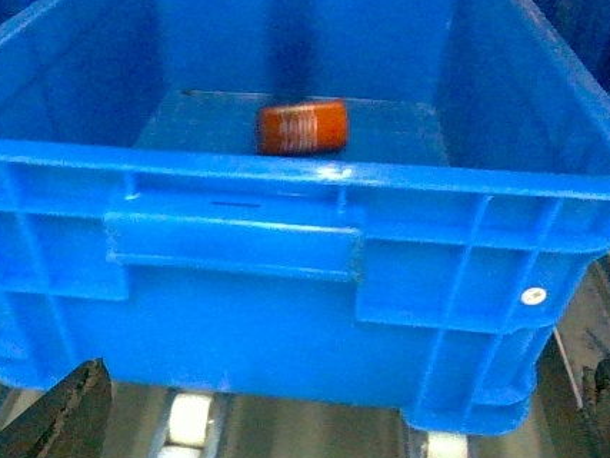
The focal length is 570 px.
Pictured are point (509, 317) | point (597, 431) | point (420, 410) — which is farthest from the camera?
point (420, 410)

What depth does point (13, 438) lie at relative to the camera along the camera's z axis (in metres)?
0.07

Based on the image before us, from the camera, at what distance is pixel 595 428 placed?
0.317ft

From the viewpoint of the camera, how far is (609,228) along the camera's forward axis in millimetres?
230

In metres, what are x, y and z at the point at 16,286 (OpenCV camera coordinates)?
(-0.136, 0.027, 0.257)

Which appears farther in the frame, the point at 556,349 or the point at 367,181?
the point at 556,349

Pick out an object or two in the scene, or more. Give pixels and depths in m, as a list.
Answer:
- crate (269,272): 0.232 m
- orange cap (300,125): 0.529 m

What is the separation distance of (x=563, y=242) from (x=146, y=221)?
0.538 ft

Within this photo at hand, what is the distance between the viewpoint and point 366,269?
242 millimetres

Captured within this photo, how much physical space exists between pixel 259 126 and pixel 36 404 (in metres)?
0.47

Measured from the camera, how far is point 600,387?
9.5 centimetres

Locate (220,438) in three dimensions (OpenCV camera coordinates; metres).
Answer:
(-0.050, 0.125, 0.327)

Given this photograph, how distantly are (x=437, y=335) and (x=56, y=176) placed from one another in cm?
17.9

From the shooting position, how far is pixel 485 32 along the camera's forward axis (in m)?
0.46

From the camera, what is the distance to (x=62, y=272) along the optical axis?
0.26 m

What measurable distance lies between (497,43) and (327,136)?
169 millimetres

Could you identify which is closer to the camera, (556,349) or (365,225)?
(365,225)

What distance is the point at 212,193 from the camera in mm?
226
